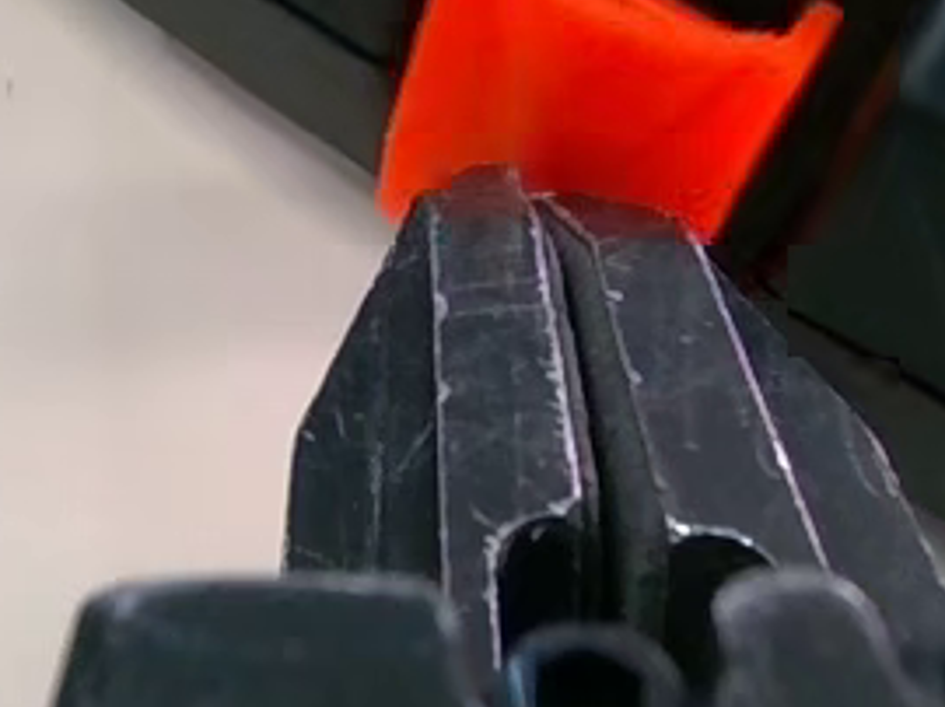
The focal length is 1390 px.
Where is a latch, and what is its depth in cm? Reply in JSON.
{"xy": [600, 61], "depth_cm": 10.8}
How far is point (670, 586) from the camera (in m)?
0.065
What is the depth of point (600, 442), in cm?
7.4
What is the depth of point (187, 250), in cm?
16.8
